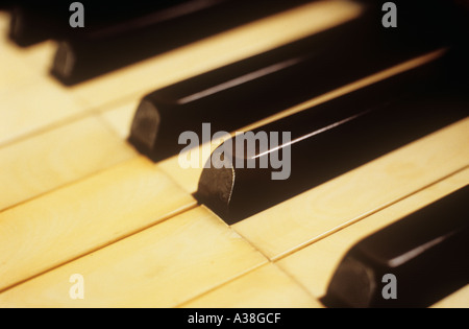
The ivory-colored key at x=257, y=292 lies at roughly 21.3 cm from the camera.
